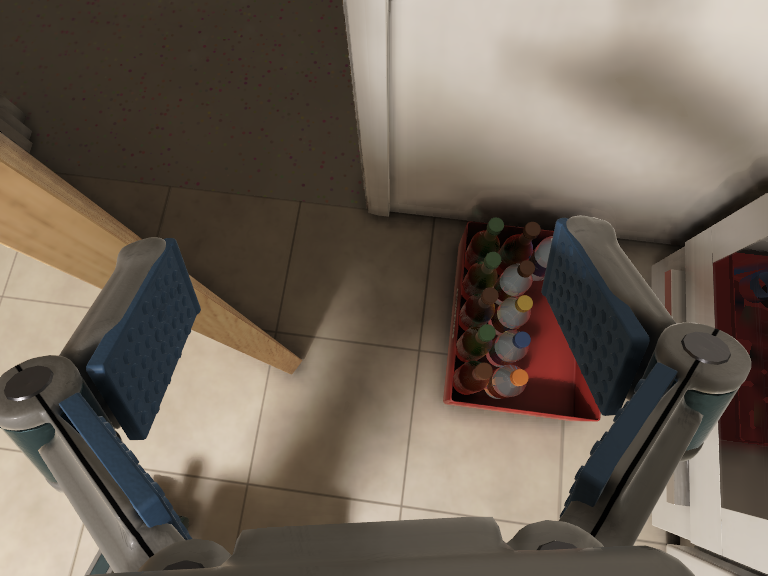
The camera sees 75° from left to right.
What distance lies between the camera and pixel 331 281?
3.897ft

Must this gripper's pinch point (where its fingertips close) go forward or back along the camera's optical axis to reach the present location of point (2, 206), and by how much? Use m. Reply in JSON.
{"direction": "forward", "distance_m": 0.136}

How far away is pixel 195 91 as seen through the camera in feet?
4.343

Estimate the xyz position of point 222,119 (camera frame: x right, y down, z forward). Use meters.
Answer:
(-0.417, -0.436, 1.301)

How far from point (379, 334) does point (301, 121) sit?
590mm

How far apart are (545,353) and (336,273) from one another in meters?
0.514

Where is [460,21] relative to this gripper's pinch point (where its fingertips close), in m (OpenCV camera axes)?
(0.100, -0.326, 0.492)

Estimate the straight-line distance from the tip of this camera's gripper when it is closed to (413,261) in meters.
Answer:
1.066

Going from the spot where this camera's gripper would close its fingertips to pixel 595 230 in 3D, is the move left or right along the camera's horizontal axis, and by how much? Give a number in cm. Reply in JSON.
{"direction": "right", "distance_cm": 5.5}

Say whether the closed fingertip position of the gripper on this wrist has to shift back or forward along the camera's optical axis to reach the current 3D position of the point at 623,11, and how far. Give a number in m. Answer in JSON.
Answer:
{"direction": "forward", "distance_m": 0.446}

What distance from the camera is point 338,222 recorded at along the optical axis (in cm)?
122.5

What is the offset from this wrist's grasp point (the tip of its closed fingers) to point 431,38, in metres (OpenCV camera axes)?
(0.067, -0.321, 0.526)

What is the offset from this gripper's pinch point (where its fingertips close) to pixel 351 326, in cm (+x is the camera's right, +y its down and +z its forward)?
(-7.1, 9.5, 102.4)

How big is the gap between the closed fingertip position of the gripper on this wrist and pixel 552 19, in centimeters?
60.4

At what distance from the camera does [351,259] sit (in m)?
1.201

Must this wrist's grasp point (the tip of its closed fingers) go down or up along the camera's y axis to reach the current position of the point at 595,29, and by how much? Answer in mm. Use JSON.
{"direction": "up", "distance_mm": 308}

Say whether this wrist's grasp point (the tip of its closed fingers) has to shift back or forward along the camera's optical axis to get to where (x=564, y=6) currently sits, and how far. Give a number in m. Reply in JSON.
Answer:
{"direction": "forward", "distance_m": 0.450}

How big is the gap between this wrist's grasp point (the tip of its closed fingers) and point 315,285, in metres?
1.061

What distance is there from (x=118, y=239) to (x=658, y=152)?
83.1cm

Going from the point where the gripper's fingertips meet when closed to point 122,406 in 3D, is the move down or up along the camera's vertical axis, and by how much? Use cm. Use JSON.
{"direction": "down", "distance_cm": 3.1}
